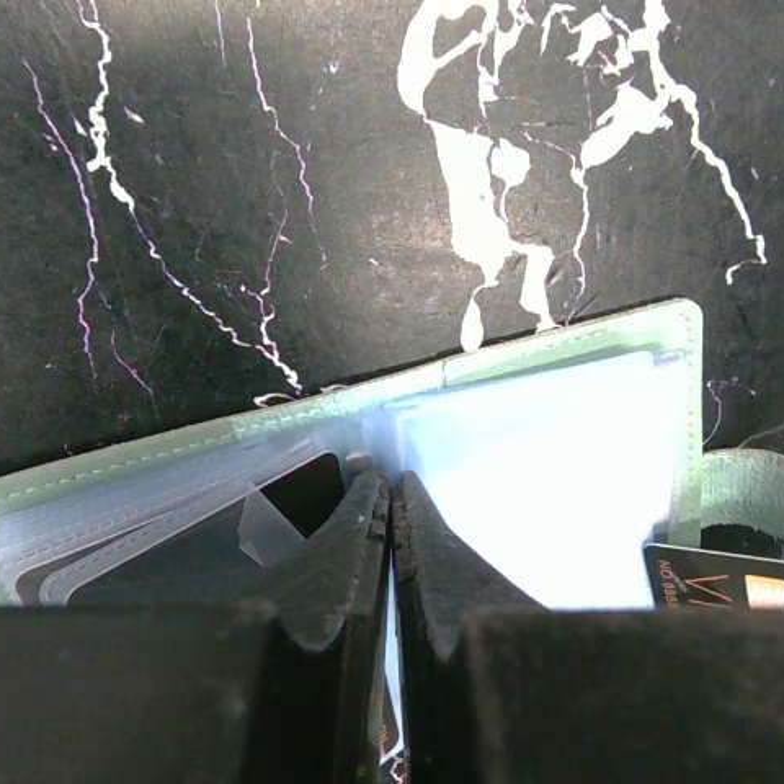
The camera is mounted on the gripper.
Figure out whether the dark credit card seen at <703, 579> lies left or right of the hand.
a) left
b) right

b

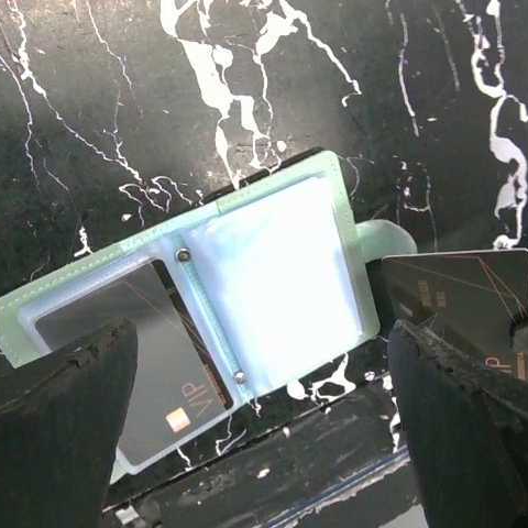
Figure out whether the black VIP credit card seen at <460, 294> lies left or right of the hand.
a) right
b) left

a

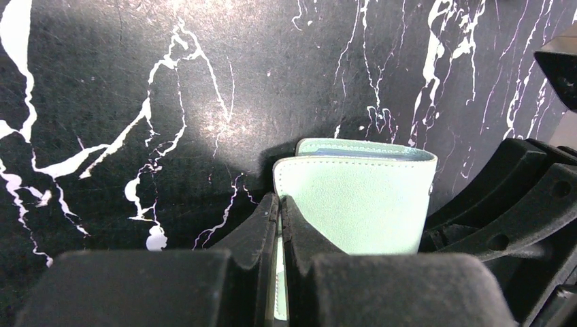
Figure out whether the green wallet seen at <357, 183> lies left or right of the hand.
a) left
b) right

b

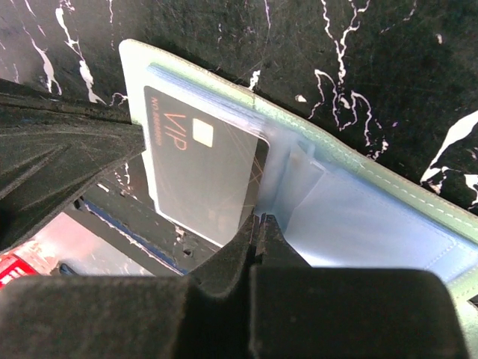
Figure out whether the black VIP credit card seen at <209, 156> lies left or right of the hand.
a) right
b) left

b

